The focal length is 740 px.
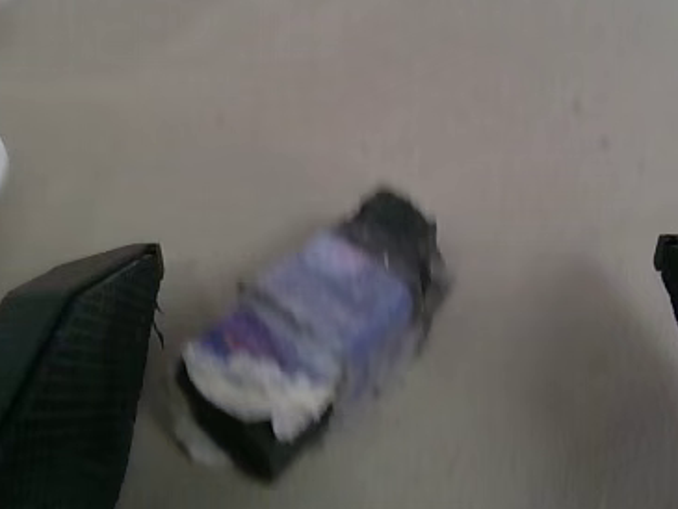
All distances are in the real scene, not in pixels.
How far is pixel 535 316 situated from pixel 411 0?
0.093 meters

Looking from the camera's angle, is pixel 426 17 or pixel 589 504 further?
pixel 426 17

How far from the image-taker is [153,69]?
14.5 centimetres

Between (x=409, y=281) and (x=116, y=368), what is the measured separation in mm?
38

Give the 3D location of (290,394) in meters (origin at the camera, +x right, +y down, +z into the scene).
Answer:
(-0.005, 0.016, 0.083)

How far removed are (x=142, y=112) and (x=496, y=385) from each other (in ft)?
0.265

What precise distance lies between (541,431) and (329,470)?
0.029m

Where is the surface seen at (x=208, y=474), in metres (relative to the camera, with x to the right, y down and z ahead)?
(-0.016, 0.028, 0.094)

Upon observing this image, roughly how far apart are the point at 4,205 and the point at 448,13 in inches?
4.15

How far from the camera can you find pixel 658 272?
0.116 metres

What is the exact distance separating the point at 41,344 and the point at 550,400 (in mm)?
68

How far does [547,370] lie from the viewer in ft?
0.344

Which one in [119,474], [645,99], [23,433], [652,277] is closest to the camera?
[23,433]

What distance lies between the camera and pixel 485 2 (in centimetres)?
17.2

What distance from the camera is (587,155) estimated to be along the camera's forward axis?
0.135 metres

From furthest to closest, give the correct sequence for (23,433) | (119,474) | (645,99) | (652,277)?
(645,99)
(652,277)
(119,474)
(23,433)

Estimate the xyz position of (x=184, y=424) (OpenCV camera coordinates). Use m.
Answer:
(-0.020, 0.022, 0.096)

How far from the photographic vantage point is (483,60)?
155 mm

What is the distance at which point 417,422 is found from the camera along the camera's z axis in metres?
0.100

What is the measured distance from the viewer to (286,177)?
126 millimetres

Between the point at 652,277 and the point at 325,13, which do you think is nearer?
the point at 652,277

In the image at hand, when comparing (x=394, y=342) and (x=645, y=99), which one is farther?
(x=645, y=99)

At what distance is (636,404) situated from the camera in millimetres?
101
